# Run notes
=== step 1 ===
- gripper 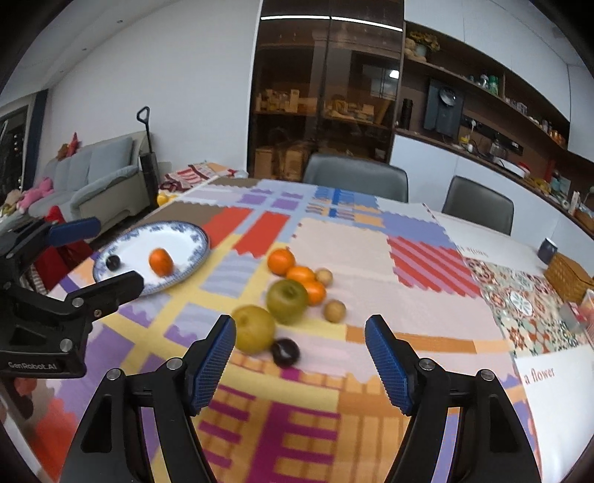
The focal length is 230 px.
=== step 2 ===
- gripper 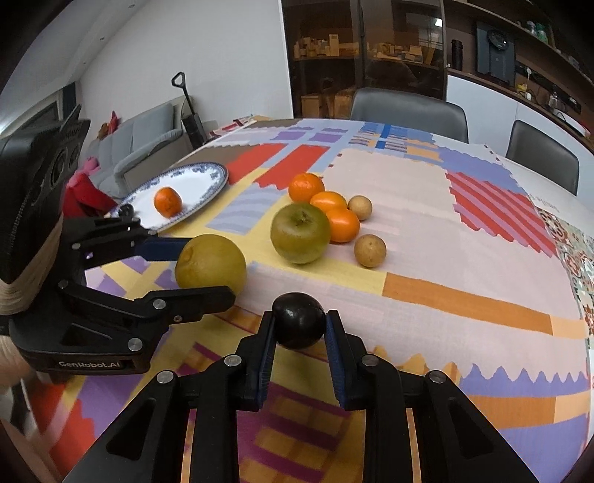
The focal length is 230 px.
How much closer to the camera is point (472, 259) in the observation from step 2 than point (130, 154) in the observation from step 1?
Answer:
139.8 centimeters
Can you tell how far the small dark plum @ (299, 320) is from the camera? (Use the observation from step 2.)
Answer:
10.5 centimeters
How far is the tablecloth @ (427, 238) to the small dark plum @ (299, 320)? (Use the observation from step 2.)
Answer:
17.0 centimeters
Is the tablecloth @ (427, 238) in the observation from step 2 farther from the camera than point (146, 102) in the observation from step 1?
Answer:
no
